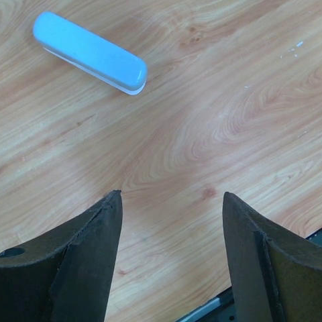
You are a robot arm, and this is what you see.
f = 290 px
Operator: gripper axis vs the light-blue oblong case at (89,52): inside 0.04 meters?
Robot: No
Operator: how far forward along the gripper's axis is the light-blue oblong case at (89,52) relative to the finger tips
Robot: Approx. 149 millimeters
